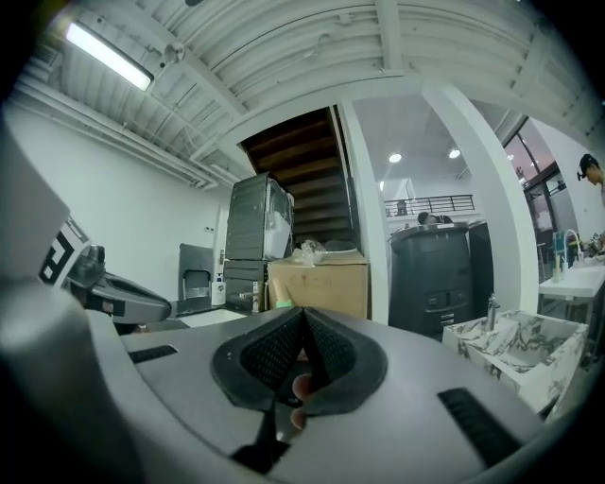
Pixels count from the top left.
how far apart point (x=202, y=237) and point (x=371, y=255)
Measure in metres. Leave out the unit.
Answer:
2.871
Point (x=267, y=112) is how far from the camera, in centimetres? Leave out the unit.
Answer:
123.7
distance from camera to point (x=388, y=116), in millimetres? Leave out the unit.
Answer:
3032
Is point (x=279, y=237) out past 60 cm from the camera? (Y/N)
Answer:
Y
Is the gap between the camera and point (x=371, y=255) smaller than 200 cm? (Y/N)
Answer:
Y
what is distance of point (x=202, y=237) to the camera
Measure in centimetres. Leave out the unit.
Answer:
245.1
